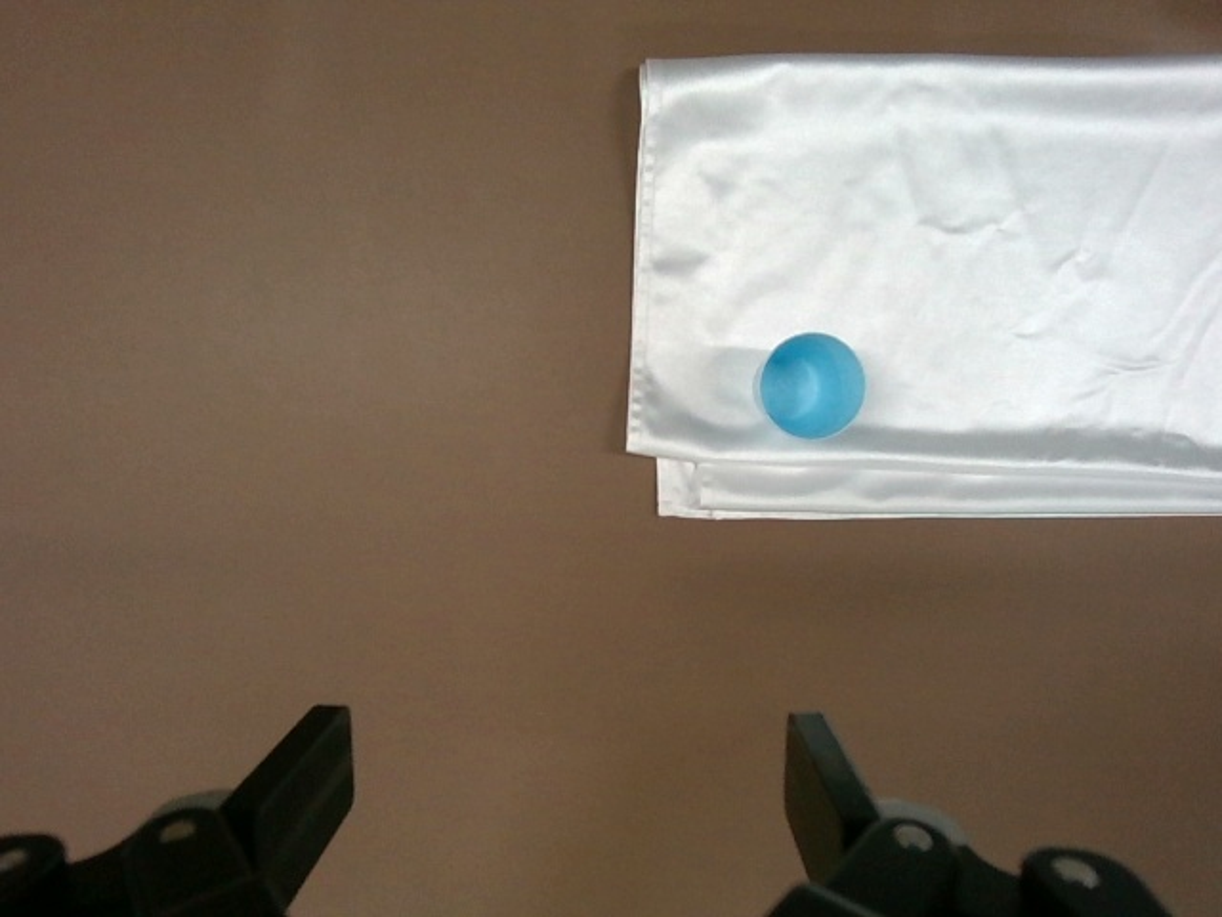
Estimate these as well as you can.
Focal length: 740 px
1. Does the blue cup at pixel (x=812, y=381) stretch wider than 0.04 m? Reply YES or NO.
YES.
2. How far off is the blue cup at pixel (x=812, y=381) from whoever took this picture? A rough figure will do.
Approx. 0.54 m.
3. Work out how far the shiny white cloth at pixel (x=999, y=224) is from the camera's viewpoint. A rough figure will do.
Approx. 0.59 m.
